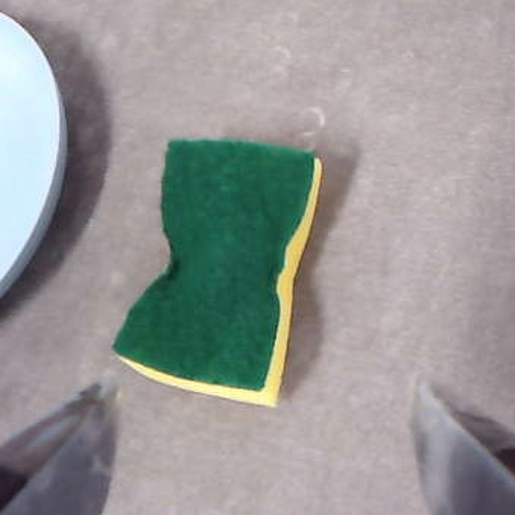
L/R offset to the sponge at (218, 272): 2.0 cm left
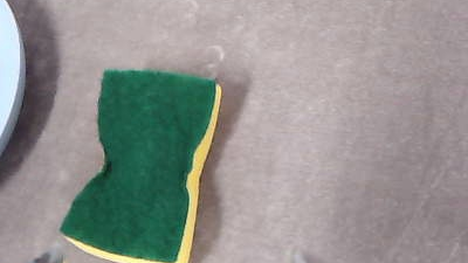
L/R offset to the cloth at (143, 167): 1.8 cm left
